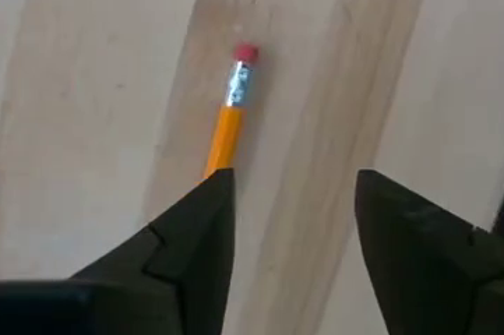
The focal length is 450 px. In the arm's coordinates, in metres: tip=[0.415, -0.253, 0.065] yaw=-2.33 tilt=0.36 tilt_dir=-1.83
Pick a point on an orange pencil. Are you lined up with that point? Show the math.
Orange pencil: at (226, 136)
Where the gripper would land: (254, 152)
Offset right in the picture ~ -0.009 m
Offset up in the picture ~ 0.007 m
Picture right, in the arm's axes = (cos(yaw), sin(yaw)) = (cos(-2.33), sin(-2.33)) = (-0.688, -0.725)
Picture up, in the arm's axes = (-sin(yaw), cos(yaw)) = (0.725, -0.688)
Move = offset right * picture right + offset up * picture up = -0.009 * (-0.688, -0.725) + 0.007 * (0.725, -0.688) = (0.011, 0.002) m
New position = tip + move = (0.415, -0.253) + (0.011, 0.002) = (0.426, -0.251) m
Distance to move = sqrt(0.011**2 + 0.002**2) = 0.011 m
Lined up (within 0.02 m)? 0.011 < 0.02, so yes
